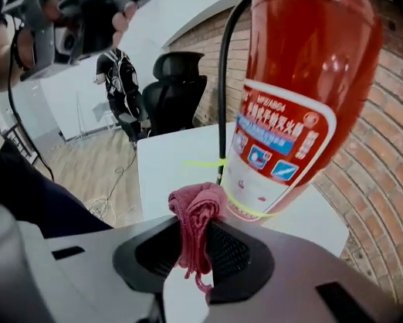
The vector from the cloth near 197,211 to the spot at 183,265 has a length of 6.6 centimetres.
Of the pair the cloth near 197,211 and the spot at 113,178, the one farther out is the spot at 113,178.
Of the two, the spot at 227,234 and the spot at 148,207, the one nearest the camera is the spot at 227,234.
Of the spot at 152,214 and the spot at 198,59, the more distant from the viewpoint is the spot at 198,59.
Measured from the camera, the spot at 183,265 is 9.7 centimetres away.
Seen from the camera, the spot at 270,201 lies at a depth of 13.3 centimetres.
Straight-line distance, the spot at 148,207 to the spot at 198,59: 76.0 centimetres.
